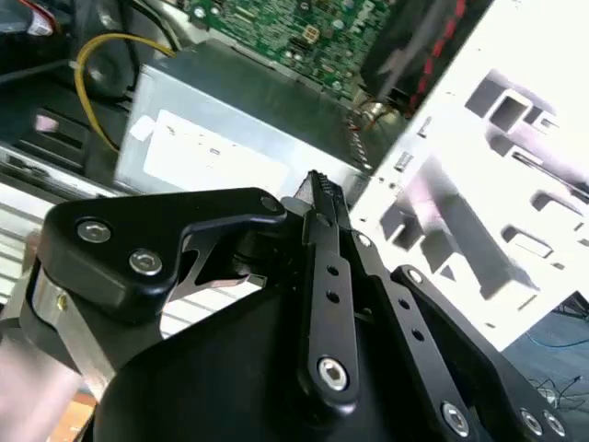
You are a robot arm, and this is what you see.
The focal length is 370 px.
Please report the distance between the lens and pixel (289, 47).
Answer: around 31.3cm
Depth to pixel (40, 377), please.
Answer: around 39.4cm
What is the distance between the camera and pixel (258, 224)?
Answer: around 10.9cm
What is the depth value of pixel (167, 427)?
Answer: around 5.2cm
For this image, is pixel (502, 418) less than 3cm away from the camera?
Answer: nope
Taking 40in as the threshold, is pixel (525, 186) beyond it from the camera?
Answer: nope
